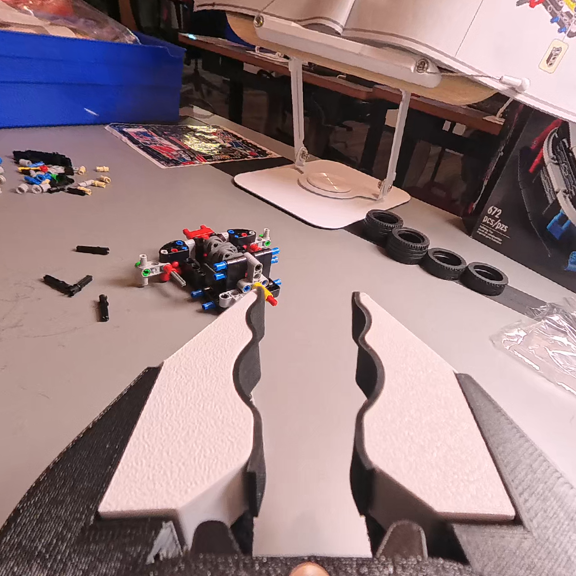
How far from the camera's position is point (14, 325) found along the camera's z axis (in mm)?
241

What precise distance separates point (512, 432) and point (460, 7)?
39.4 cm

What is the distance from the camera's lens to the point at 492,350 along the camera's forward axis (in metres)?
0.287

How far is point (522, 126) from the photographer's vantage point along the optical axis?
0.411 meters

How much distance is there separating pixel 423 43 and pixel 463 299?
23.2 centimetres

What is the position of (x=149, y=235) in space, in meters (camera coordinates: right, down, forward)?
(-0.124, -0.044, 0.356)

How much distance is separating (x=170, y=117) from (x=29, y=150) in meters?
0.272

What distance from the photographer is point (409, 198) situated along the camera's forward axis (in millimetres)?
548

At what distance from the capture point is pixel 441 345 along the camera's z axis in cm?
28.4

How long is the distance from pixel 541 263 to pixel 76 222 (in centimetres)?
48.5

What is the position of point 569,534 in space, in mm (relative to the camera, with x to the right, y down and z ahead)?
(45, 40, 52)

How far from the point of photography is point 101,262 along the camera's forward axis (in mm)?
310

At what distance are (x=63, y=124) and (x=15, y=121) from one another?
0.056m

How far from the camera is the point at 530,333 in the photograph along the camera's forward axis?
30.0cm

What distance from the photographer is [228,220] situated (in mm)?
408

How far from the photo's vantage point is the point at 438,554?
60 mm

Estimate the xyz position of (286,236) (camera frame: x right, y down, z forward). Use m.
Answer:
(0.001, -0.050, 0.396)
